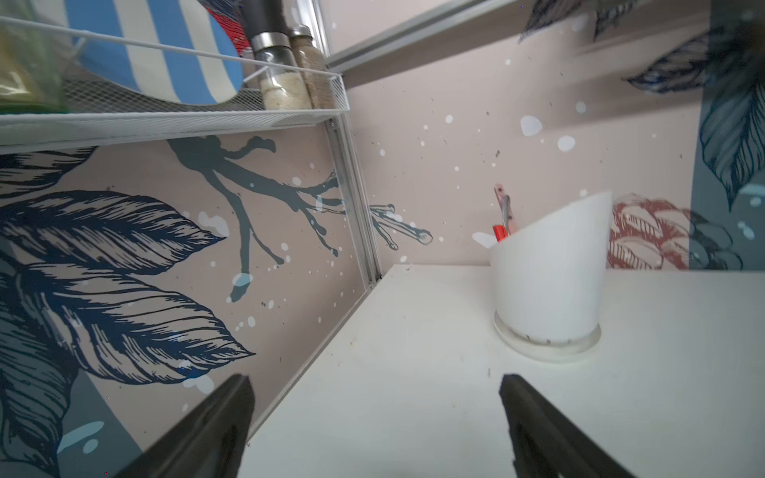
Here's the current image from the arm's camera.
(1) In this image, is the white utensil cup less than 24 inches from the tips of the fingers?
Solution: Yes
